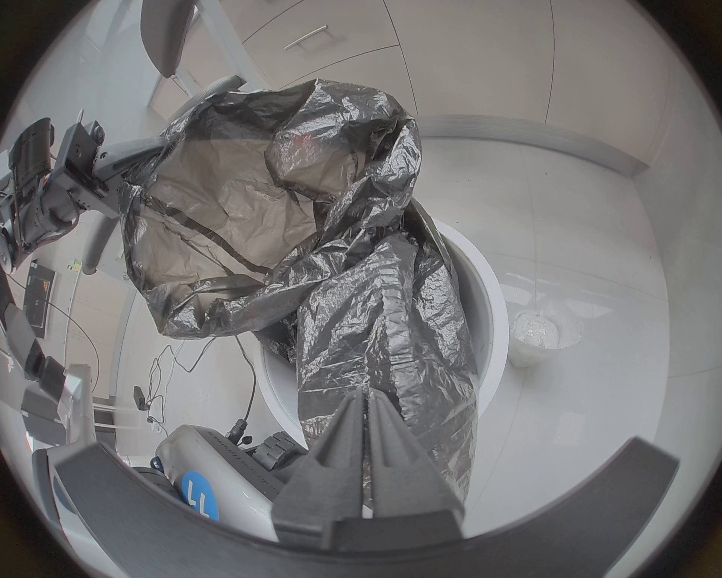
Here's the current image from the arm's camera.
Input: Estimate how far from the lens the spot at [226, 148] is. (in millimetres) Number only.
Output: 142
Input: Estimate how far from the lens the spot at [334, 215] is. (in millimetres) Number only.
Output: 144
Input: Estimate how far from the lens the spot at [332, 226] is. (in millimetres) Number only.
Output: 147
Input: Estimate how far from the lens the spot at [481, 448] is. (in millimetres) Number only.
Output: 249
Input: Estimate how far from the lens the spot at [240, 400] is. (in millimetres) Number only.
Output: 449
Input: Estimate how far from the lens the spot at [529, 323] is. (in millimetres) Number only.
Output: 242
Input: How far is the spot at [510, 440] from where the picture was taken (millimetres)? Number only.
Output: 235
